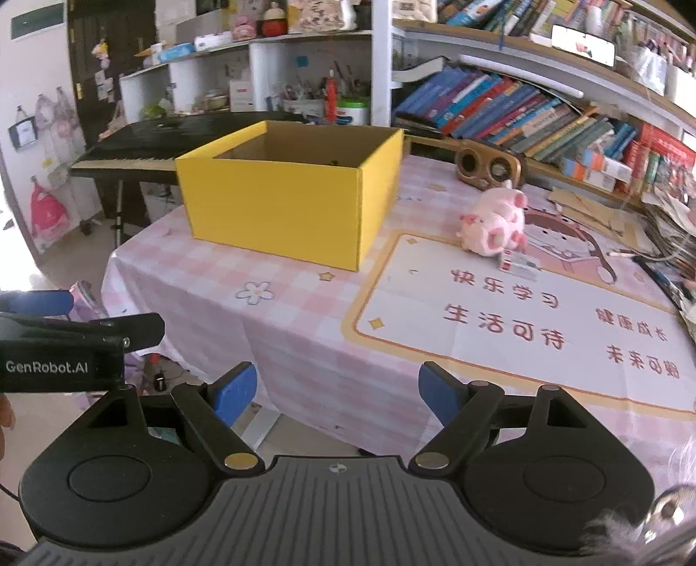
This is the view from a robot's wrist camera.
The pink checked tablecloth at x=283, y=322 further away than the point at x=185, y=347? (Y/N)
N
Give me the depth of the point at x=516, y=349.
263 mm
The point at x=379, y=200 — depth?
371 mm
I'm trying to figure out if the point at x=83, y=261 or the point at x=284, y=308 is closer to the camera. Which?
the point at x=284, y=308
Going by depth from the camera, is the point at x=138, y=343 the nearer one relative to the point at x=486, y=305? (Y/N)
Y
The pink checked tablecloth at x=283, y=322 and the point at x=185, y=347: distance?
214 mm
